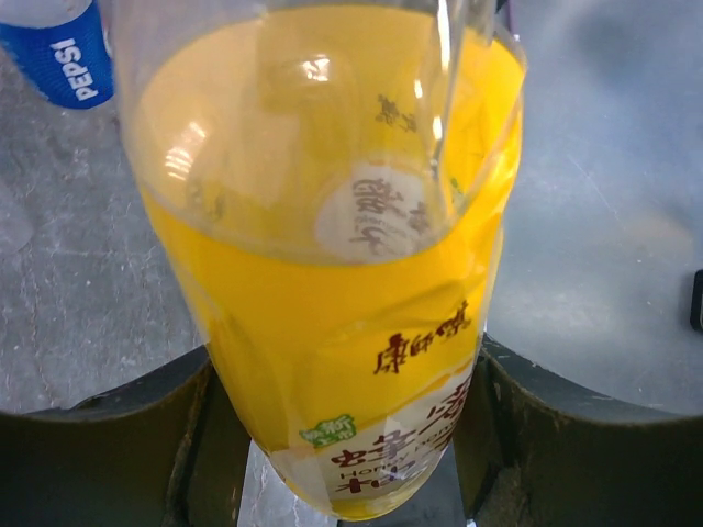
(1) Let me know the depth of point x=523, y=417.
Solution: About 7.3 centimetres
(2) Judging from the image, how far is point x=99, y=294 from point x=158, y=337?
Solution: About 5.5 centimetres
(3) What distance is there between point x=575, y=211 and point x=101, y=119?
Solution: About 48.2 centimetres
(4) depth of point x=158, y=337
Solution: About 33.3 centimetres
